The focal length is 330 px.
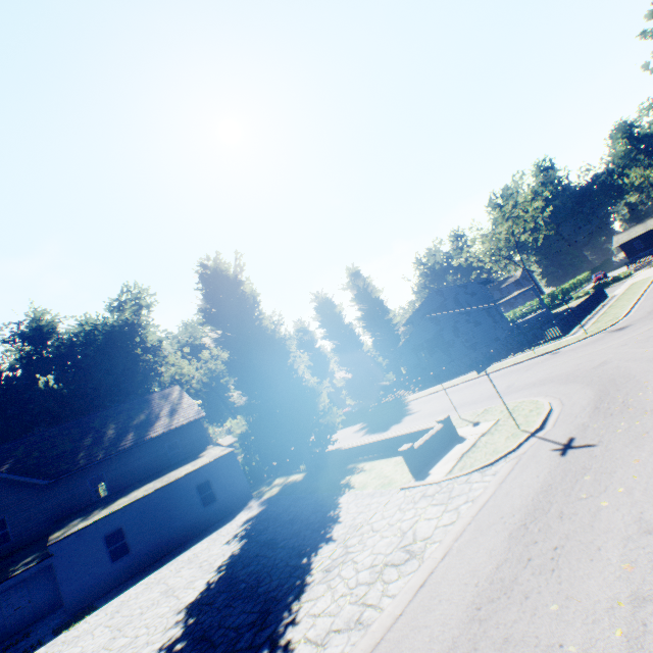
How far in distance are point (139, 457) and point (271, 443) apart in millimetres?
11741

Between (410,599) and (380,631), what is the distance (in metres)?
0.72

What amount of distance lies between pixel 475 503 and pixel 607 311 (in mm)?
24171

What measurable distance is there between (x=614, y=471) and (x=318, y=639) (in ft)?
20.9

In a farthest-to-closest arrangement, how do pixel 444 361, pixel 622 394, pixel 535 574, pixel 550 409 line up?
1. pixel 444 361
2. pixel 550 409
3. pixel 622 394
4. pixel 535 574

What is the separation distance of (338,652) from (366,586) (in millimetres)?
1429

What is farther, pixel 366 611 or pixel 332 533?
pixel 332 533

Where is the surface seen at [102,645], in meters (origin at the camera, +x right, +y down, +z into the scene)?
(-7.14, 10.17, 10.41)

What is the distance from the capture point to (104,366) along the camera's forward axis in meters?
34.3

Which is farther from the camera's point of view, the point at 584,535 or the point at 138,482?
the point at 138,482

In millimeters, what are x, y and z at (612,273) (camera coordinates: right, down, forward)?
(55908, -10265, 63781)

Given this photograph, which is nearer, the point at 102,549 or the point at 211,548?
the point at 211,548

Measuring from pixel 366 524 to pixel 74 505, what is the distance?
21.9 meters

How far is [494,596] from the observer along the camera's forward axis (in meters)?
4.91

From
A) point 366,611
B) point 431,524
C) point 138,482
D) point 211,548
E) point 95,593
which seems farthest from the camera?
point 138,482

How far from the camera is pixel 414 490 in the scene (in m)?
10.1

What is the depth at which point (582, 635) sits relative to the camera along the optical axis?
3809 mm

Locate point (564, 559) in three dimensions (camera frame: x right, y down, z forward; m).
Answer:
(3.60, 3.52, 4.93)

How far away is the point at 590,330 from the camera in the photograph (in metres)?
20.5

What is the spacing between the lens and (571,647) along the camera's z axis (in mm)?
3732

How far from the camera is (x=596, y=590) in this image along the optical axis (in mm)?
4238

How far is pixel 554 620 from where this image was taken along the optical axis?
4121 mm

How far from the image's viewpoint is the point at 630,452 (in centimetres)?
669
